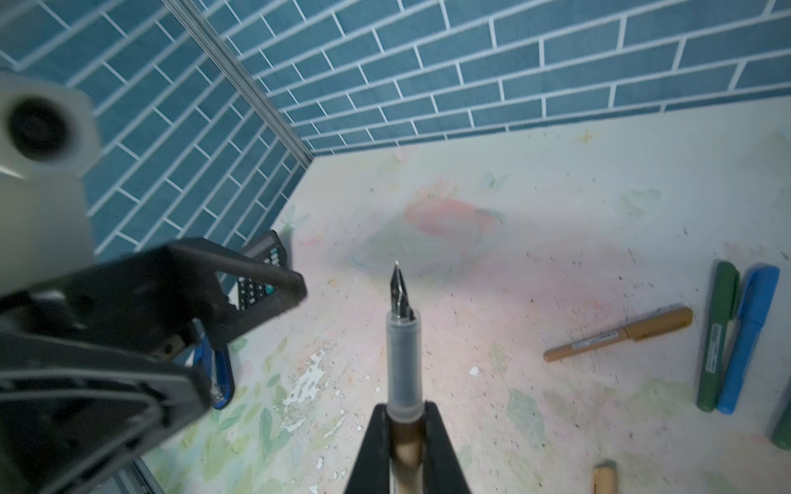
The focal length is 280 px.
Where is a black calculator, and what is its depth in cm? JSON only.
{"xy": [265, 249], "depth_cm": 60.0}
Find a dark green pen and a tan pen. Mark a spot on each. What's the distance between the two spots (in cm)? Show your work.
Dark green pen: pixel (726, 276), depth ≈ 26.6 cm
Tan pen: pixel (674, 320), depth ≈ 26.7 cm
Gap across the image ≈ 6.3 cm
Depth gap = 26.7 - 26.6 = 0.1 cm
Total distance = √(gap across the image² + depth gap²) = √(6.3² + 0.1²) = 6.3 cm
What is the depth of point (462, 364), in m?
0.34
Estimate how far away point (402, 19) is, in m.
0.43
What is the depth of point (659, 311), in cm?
28.4
